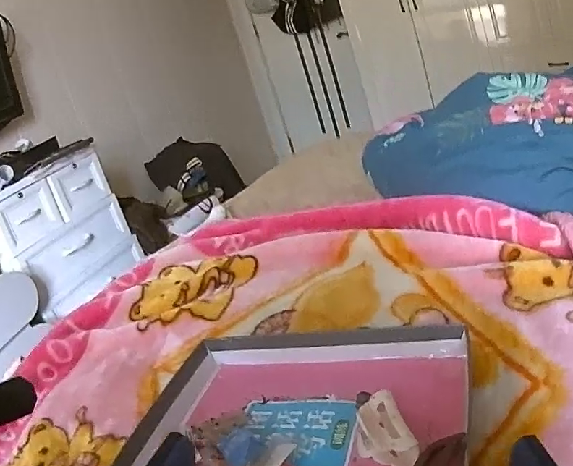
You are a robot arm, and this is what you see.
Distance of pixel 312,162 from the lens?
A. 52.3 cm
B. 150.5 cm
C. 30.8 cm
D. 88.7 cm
B
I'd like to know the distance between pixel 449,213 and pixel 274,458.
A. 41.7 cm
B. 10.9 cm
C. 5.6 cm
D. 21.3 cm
A
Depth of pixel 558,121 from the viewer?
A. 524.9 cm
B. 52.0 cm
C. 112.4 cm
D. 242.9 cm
B
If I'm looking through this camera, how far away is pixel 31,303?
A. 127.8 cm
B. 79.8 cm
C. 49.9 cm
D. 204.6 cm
A
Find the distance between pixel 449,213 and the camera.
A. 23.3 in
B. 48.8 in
A
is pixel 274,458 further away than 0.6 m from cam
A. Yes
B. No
B
